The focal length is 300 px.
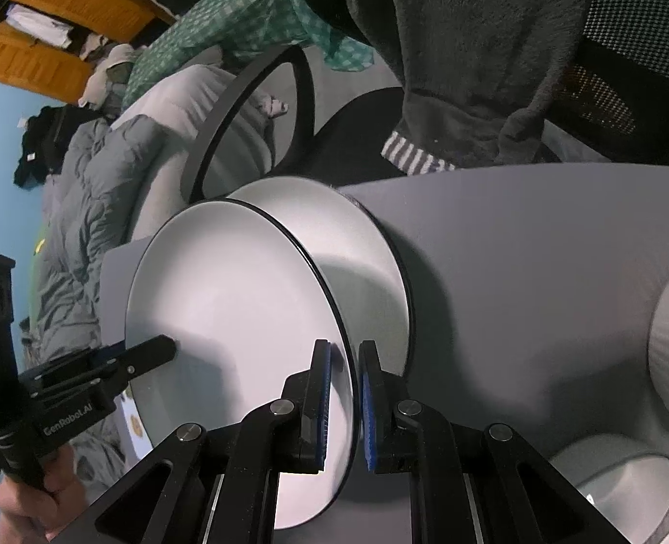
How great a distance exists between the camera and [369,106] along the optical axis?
16.19 inches

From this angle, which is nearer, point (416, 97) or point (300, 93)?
point (416, 97)

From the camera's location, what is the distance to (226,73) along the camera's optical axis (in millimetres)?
875

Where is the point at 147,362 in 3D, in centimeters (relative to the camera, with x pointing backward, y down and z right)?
(-15.0, 5.4, -11.3)

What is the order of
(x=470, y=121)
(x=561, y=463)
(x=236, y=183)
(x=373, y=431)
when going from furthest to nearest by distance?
(x=236, y=183)
(x=470, y=121)
(x=561, y=463)
(x=373, y=431)

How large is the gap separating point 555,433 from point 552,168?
158 millimetres

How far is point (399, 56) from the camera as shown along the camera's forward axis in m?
0.300

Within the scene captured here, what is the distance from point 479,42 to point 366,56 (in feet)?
2.987

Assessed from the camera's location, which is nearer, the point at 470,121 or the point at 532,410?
the point at 532,410

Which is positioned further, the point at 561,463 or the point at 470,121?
the point at 470,121

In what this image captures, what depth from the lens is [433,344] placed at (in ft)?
0.527

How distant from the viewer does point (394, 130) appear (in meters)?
0.385

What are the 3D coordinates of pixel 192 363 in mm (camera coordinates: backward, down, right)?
(-175, 60, -94)

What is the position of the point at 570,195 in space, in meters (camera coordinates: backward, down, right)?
(-0.128, -0.045, 0.135)

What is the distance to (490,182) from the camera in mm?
151

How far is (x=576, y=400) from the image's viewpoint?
0.119m

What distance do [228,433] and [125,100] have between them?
179.3 centimetres

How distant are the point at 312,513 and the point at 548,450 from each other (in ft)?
0.464

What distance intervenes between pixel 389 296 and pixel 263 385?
0.279 ft

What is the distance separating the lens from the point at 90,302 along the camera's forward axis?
76.4cm

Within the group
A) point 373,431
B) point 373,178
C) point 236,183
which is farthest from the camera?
point 236,183

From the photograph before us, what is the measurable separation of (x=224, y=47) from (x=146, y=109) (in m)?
0.495

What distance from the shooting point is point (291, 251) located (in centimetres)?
13.5
